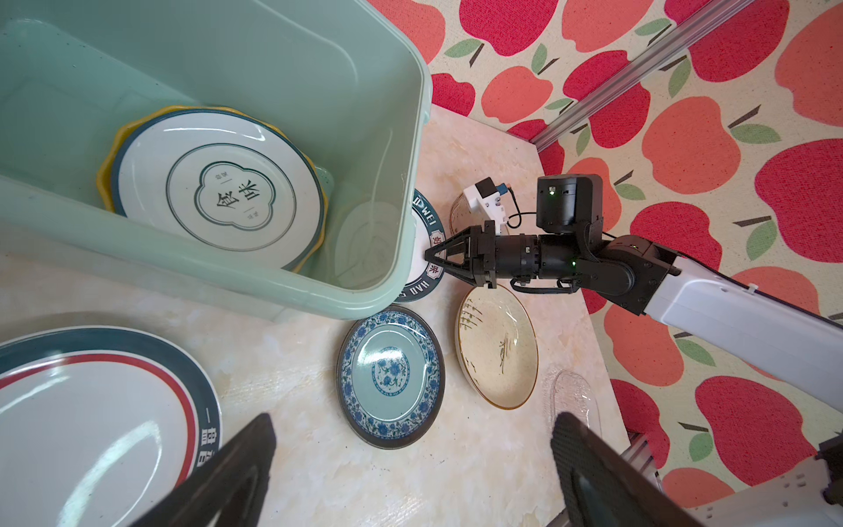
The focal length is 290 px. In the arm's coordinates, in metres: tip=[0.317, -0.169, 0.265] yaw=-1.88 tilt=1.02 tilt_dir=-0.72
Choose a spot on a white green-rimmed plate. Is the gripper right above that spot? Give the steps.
White green-rimmed plate: at (212, 178)
Where the gripper would land: (270, 412)
Offset right in the image ≈ -0.097 m
Offset up in the image ≈ 0.205 m
Image right, in the arm's axes = (cos(yaw), sin(yaw)) = (cos(-1.88), sin(-1.88)) = (-0.304, -0.953)
Image up, in the arm's axes = (-sin(yaw), cos(yaw)) = (0.953, -0.304)
Move = offset right · image right + offset up · image up = -0.097 · (-0.304, -0.953) + 0.205 · (0.953, -0.304) = (0.225, 0.030) m
Goal = tip + move = (0.317, -0.169) + (0.225, 0.030) = (0.542, -0.139) m
Distance to move = √(0.225² + 0.030²) = 0.227 m
Lined up (within 0.02 m)? 0.227 ≥ 0.02, so no
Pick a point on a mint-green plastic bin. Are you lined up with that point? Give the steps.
Mint-green plastic bin: at (311, 64)
Where the gripper would land: (270, 412)
Offset right in the image ≈ -0.037 m (measured in the arm's xy plane; from this camera angle, the point appears right of the landing spot)
Offset up in the image ≈ 0.294 m
Image right, in the arm's axes = (cos(yaw), sin(yaw)) = (cos(-1.88), sin(-1.88)) = (-0.304, -0.953)
Image up, in the arm's axes = (-sin(yaw), cos(yaw)) = (0.953, -0.304)
Move = offset right · image right + offset up · image up = -0.037 · (-0.304, -0.953) + 0.294 · (0.953, -0.304) = (0.291, -0.054) m
Goal = tip + move = (0.317, -0.169) + (0.291, -0.054) = (0.608, -0.223) m
Distance to move = √(0.291² + (-0.054)²) = 0.296 m
Lined up (within 0.02 m)? 0.296 ≥ 0.02, so no
